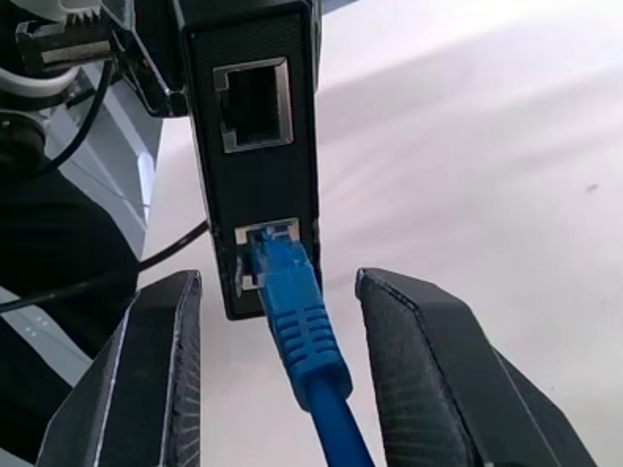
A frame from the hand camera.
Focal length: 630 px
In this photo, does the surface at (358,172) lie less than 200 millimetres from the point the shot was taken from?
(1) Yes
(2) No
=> 2
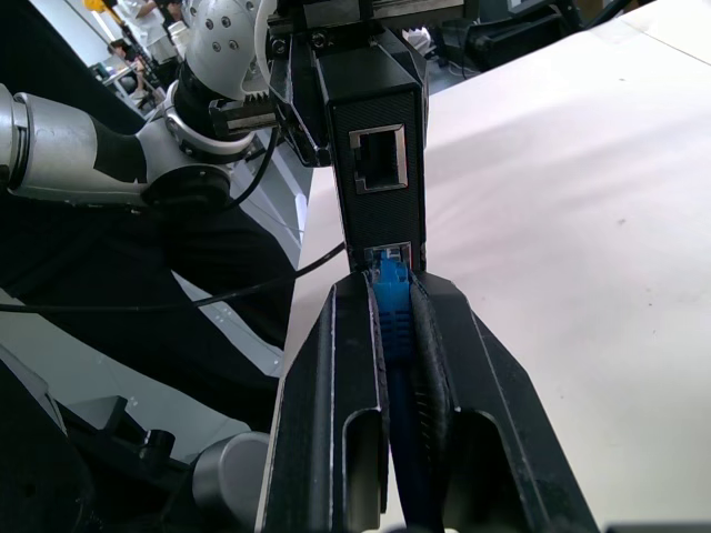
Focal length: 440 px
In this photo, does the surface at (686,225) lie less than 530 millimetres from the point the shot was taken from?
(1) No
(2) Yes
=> 2
